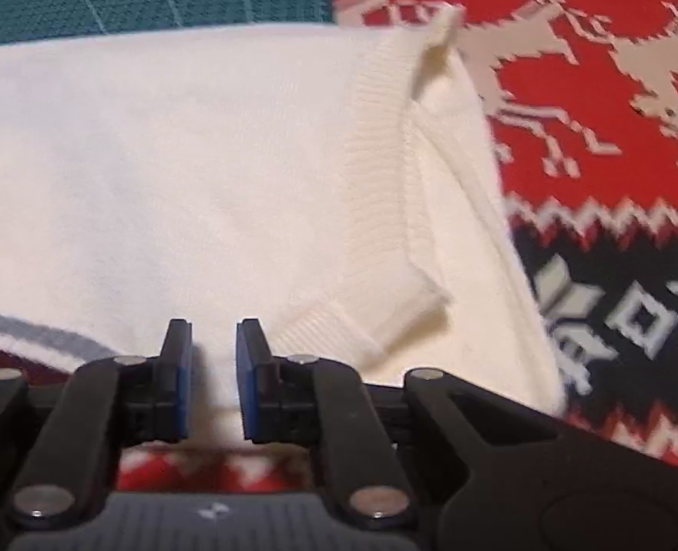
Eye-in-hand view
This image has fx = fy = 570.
[INFO] depth margin the spot at 602,240 over the spot at 62,533: 16.8 cm
[INFO] depth reading for the spot at 243,290: 18.5 cm
[INFO] camera-to-spot at 233,89 distance: 23.4 cm
